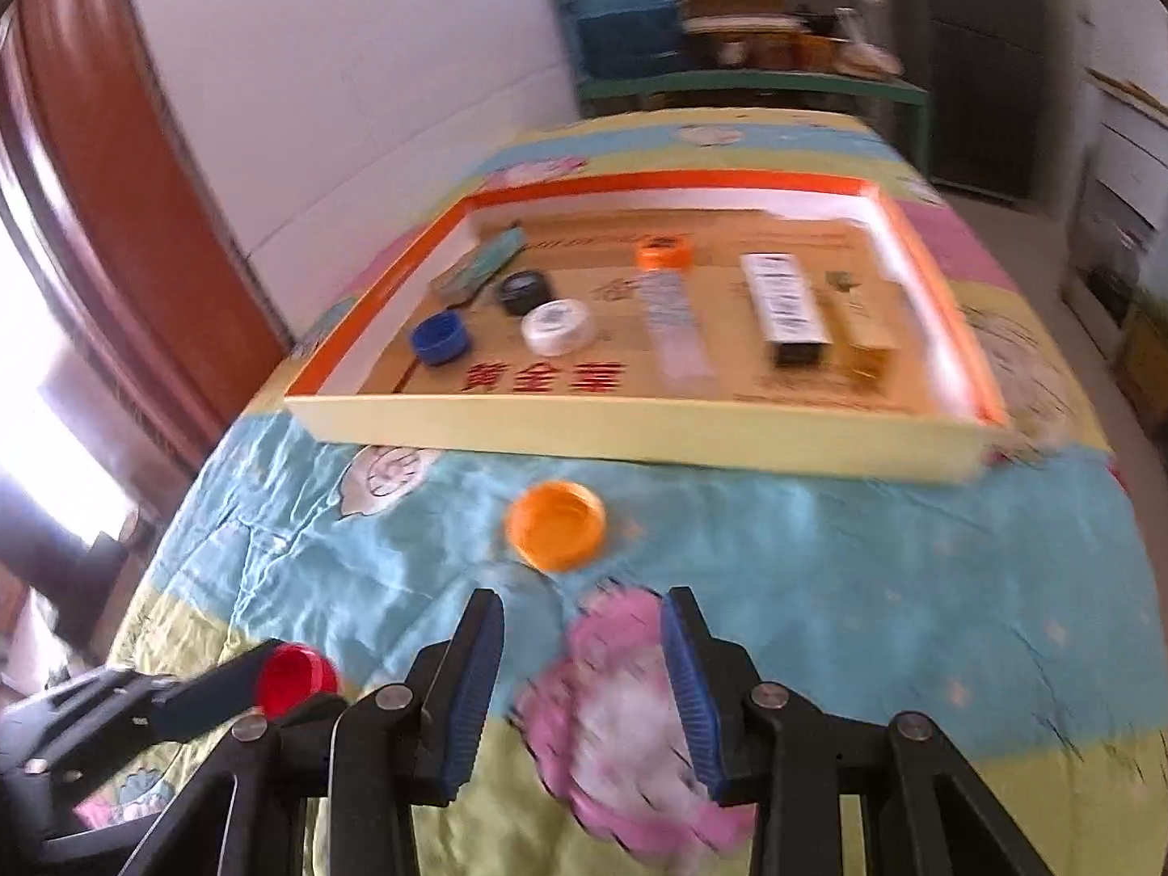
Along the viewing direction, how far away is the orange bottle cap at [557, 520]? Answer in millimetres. It's roughly 168 mm from the lens.
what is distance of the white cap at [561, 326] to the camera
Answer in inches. 9 in from the camera.
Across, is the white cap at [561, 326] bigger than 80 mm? no
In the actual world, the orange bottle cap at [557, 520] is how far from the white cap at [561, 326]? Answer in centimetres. roughly 10 cm
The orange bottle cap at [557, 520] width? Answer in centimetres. That'd be about 3 cm.
